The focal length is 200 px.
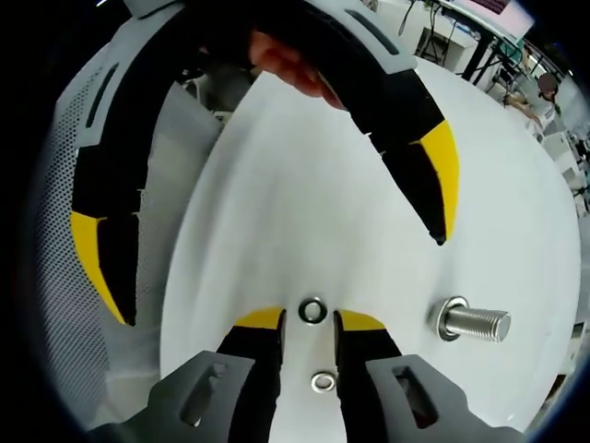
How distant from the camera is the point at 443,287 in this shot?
122mm

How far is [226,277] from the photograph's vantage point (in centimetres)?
13.3

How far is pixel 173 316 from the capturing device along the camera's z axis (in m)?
0.125

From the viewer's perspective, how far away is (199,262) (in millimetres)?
136

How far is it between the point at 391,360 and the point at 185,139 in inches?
8.25

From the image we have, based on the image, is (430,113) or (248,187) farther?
(248,187)

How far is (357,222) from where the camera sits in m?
0.139

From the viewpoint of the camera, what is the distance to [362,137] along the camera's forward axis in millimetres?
159

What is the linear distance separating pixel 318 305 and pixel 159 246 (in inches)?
5.52

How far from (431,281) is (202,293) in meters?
0.178

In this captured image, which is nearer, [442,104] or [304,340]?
[304,340]

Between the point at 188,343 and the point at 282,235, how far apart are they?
12.0cm

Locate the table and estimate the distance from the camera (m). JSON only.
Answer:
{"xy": [304, 176], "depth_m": 0.150}

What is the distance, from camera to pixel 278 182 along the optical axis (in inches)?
5.91

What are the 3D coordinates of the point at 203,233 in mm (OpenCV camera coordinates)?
(-78, 6, 142)

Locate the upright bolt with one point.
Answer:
(470,323)

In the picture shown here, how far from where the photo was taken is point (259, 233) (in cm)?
14.0

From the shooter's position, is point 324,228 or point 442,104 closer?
point 324,228

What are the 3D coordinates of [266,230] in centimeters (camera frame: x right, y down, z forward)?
(-2.5, 0.3, 14.0)
